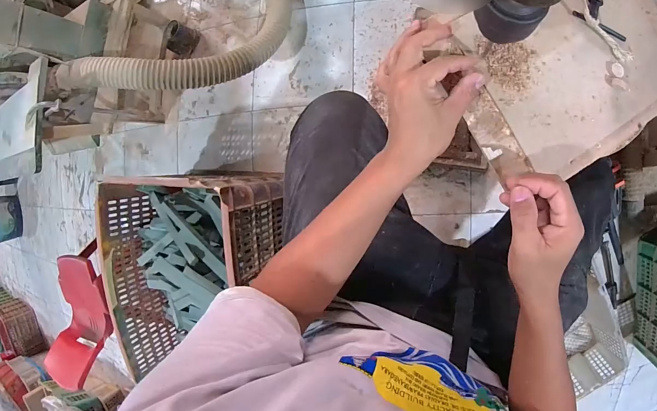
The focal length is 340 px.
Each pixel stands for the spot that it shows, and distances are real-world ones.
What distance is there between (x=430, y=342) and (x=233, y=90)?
2.843 feet

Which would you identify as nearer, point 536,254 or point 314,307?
point 536,254

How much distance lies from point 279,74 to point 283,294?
706mm

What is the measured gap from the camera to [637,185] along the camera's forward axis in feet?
1.99

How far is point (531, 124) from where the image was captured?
31.6 cm

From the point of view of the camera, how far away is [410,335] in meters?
0.38

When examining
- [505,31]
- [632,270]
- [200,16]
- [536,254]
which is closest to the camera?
[505,31]

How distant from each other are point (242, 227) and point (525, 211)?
20.48 inches

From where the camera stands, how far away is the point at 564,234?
0.25 metres

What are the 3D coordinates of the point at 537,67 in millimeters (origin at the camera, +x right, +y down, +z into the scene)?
(230, -157, 304)

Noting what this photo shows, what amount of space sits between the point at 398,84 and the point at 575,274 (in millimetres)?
381

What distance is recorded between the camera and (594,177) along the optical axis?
1.272 feet

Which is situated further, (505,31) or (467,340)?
(467,340)

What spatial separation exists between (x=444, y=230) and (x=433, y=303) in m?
0.46

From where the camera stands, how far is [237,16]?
913 mm

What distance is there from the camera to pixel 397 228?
47.9cm

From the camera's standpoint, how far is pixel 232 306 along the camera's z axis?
1.087 feet

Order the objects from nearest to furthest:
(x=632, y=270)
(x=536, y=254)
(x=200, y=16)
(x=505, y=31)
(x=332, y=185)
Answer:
(x=505, y=31) < (x=536, y=254) < (x=332, y=185) < (x=632, y=270) < (x=200, y=16)

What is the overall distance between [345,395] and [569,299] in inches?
14.64

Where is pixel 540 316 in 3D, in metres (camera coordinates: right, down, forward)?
(0.210, 0.120, 0.284)

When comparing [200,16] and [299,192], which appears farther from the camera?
[200,16]

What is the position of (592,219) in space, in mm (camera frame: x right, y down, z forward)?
(389, 27, 392)

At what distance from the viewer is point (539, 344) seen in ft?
0.95
